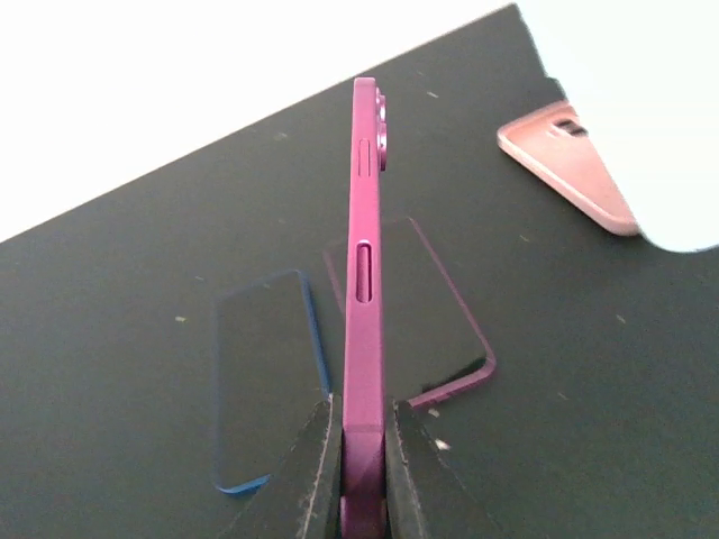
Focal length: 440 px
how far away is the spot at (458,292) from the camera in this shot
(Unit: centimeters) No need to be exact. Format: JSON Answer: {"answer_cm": 29}
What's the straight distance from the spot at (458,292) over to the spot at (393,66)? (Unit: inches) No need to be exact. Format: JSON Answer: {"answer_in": 15}
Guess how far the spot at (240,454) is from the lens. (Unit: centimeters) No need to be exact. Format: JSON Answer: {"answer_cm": 24}
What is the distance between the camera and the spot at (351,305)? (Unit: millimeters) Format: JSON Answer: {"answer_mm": 93}
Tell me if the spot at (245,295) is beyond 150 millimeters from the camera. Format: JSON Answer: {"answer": true}
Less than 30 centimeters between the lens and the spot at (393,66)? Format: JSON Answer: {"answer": false}
